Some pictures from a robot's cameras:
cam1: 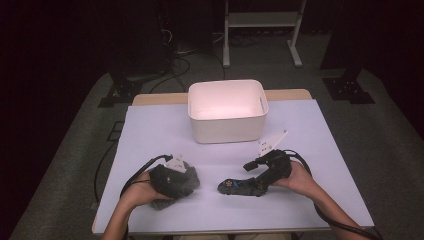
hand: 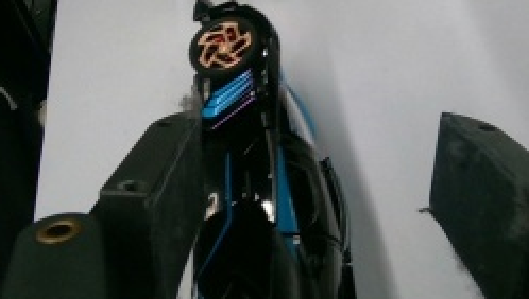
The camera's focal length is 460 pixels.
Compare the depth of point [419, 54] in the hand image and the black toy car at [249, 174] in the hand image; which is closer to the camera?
the black toy car at [249, 174] in the hand image

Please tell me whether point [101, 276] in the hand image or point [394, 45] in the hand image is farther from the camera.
point [394, 45] in the hand image

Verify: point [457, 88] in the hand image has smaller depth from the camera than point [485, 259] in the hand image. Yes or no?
no

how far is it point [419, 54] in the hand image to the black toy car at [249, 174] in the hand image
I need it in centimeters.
around 11.5 cm

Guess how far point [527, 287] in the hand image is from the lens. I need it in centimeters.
around 7.3 cm

